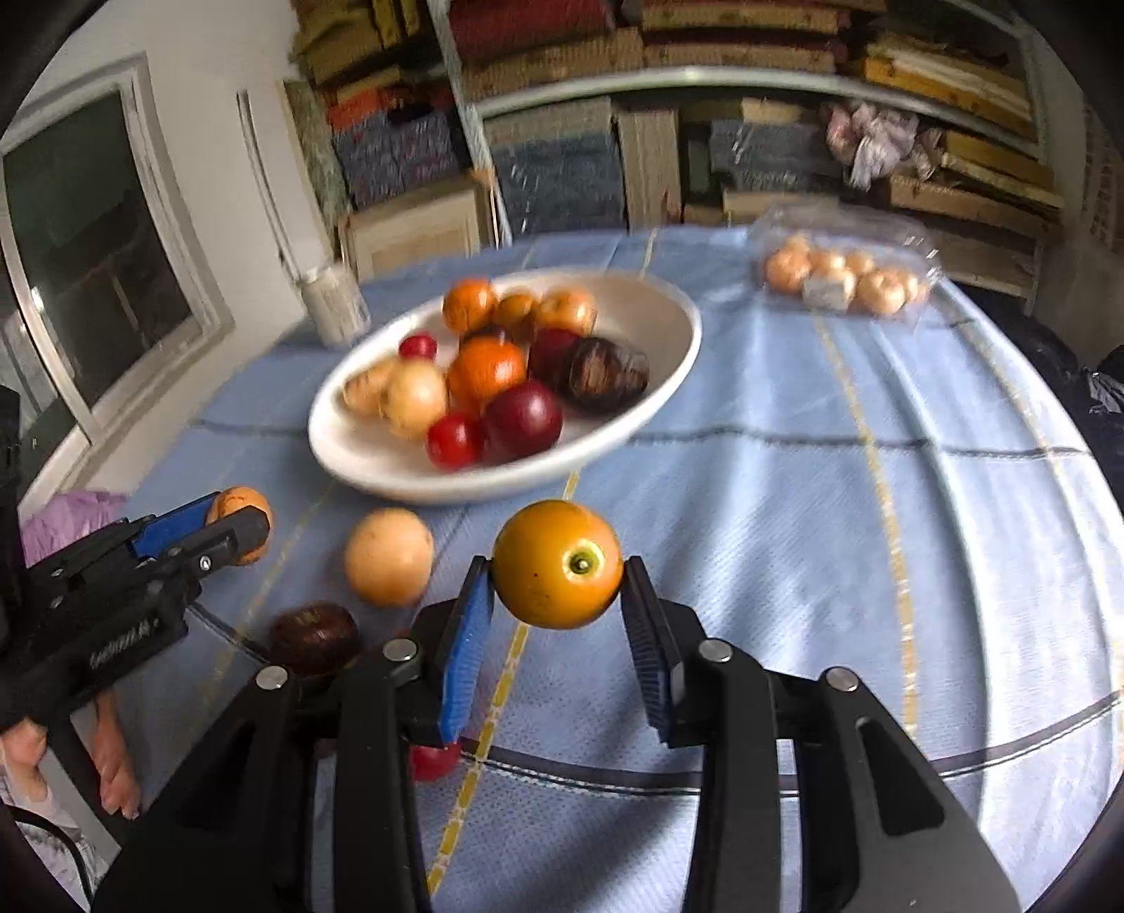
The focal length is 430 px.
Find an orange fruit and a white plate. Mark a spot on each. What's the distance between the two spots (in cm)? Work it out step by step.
Orange fruit: at (556, 556), depth ≈ 10.5 cm
White plate: at (650, 315), depth ≈ 28.0 cm
Gap in the image plane ≈ 14.0 cm
Depth gap = 28.0 - 10.5 = 17.5 cm
Straight-line distance = √(gap in the image plane² + depth gap²) = √(14.0² + 17.5²) = 22.4 cm
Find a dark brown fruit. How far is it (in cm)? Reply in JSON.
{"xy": [314, 638], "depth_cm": 13.5}
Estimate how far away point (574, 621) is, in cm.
10.8
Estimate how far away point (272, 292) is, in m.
1.18
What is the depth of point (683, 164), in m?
1.03
